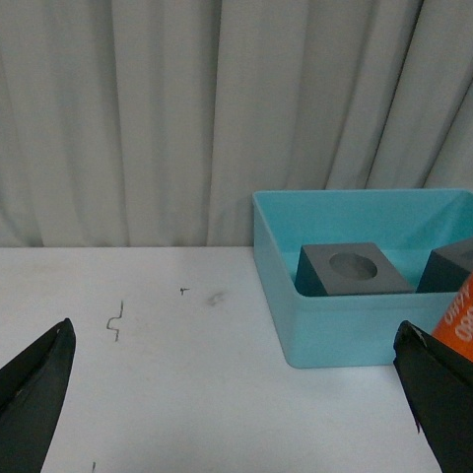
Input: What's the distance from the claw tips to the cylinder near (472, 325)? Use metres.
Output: Looks like 0.270 metres.
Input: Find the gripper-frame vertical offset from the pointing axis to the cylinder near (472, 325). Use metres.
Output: Go 0.125 metres down.
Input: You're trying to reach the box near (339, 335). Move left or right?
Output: Right for the box near (339, 335).
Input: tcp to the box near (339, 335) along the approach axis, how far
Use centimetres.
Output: About 20.8 centimetres.
